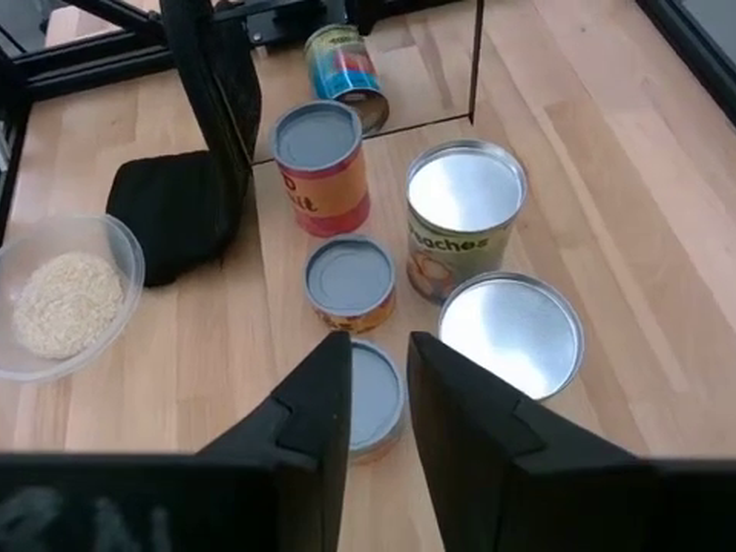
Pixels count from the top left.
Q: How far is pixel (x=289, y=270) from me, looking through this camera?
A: 0.388 meters
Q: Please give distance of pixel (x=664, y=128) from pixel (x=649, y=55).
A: 0.101 meters
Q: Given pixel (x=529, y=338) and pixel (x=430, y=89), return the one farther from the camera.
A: pixel (x=430, y=89)
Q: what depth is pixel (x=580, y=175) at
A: 0.465 meters
